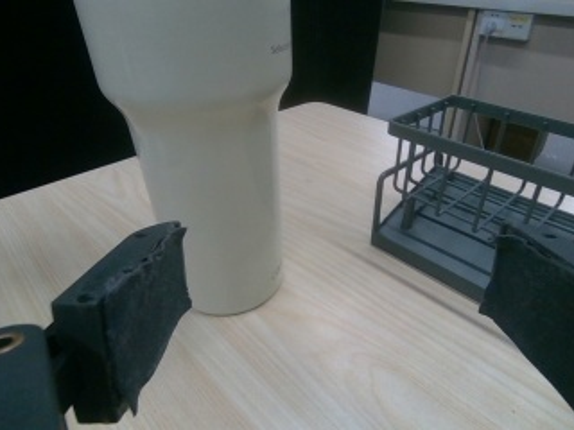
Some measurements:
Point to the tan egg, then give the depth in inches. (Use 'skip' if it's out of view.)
skip

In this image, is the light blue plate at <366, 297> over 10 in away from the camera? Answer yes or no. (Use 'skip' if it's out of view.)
skip

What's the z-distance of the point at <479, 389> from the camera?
Around 8.2 in

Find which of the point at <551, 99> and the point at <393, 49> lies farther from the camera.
The point at <393, 49>

